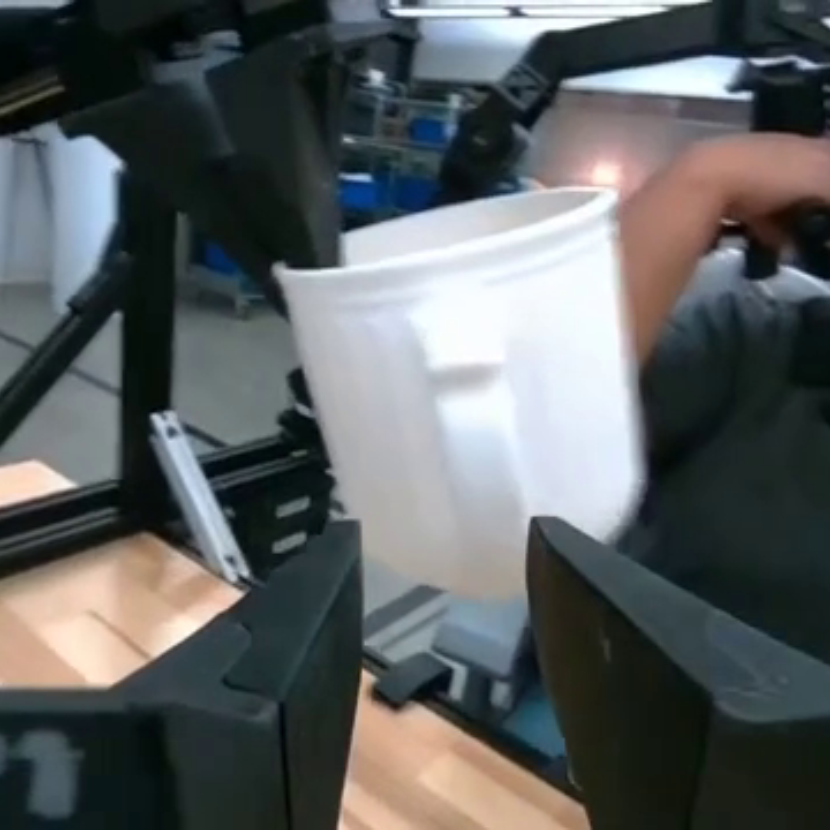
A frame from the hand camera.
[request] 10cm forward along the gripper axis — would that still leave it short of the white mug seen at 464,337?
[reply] no
